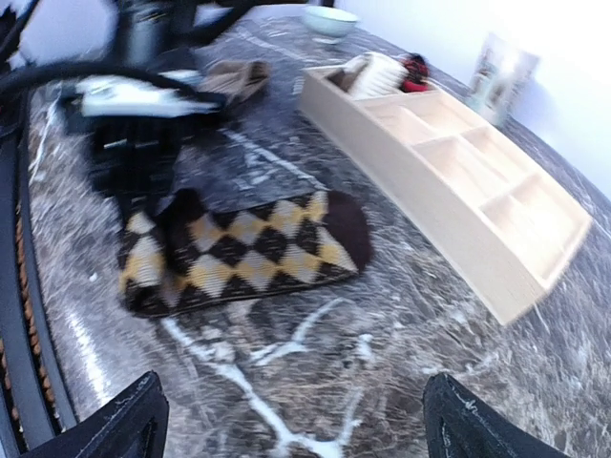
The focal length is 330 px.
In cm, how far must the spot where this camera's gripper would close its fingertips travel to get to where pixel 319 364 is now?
9.2

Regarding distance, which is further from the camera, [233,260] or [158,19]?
[233,260]

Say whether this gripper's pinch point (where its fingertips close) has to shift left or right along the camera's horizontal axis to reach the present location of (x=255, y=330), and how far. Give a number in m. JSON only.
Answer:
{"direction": "left", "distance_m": 0.025}

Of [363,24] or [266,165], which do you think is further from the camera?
[363,24]

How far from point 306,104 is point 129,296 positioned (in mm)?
271

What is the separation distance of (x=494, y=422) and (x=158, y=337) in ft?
0.574

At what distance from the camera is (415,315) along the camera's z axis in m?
0.210

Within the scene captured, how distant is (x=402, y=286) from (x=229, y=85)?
0.911ft

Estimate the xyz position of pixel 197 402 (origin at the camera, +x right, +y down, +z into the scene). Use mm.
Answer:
(-54, 94, 156)

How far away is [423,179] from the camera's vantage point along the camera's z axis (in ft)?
0.789

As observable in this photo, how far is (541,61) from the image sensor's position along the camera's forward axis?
41.7 cm

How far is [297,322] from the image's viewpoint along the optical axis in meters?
0.197

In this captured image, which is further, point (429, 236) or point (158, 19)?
point (429, 236)

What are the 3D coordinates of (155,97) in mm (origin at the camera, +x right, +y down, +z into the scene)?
(-51, -47, 104)

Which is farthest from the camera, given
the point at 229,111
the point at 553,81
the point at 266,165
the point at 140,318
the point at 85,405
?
the point at 553,81

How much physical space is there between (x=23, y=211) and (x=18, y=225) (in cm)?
1.4

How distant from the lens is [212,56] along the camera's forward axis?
44.9 cm

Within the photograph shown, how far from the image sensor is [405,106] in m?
0.324

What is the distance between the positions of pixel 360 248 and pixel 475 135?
201mm

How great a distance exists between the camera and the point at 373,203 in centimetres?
27.6

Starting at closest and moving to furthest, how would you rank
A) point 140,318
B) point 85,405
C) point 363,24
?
point 85,405
point 140,318
point 363,24

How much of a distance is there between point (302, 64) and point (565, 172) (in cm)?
46.1

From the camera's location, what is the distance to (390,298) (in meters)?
0.216

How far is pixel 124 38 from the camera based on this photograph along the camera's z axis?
143 millimetres

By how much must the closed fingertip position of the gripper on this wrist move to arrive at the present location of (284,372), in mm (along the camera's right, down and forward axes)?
(-7, 30, 81)

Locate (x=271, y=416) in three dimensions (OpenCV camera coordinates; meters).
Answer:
(-0.013, 0.101, 0.157)

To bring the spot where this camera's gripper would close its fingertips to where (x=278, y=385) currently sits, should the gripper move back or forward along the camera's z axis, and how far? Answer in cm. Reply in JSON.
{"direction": "forward", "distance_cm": 7.5}
